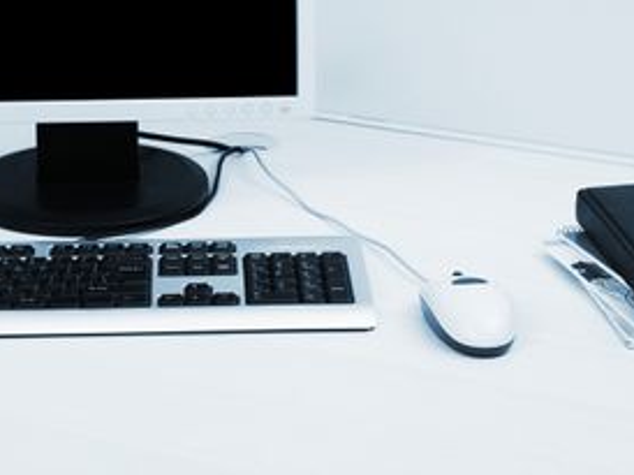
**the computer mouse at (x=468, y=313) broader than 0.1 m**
nope

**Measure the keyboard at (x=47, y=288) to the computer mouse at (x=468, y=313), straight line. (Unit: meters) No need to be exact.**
about 0.29 m

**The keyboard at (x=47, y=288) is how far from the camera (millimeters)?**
about 1413 mm

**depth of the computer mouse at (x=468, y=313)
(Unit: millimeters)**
about 1369 mm

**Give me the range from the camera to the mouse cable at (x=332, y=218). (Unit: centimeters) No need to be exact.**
about 157 cm

